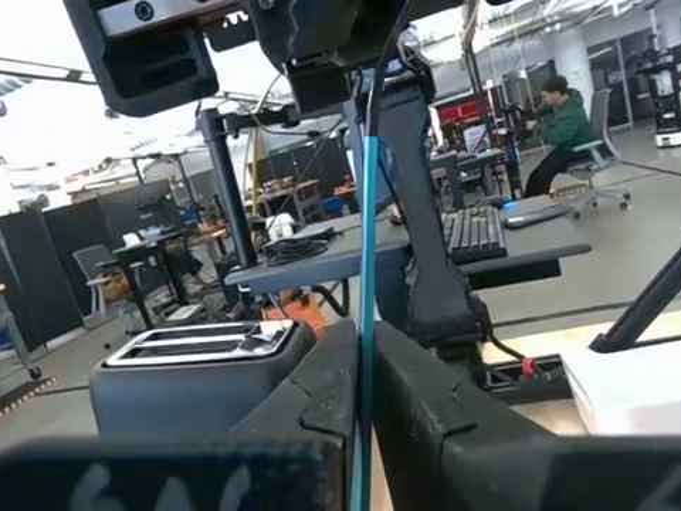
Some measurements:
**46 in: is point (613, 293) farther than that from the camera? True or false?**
True

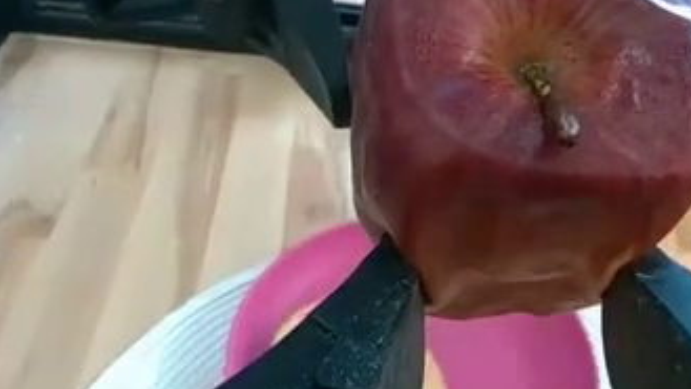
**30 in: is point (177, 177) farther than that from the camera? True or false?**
False

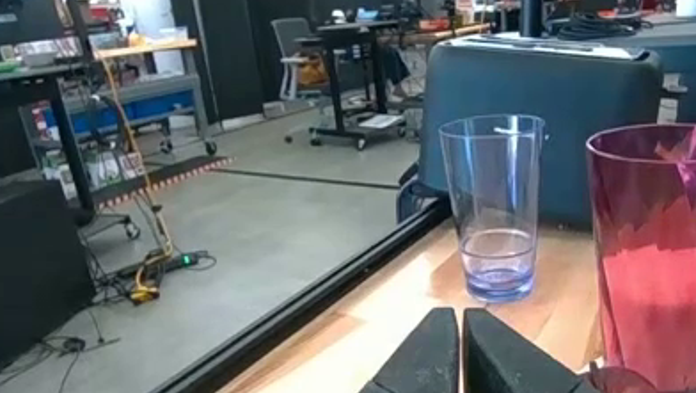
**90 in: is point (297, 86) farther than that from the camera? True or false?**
True

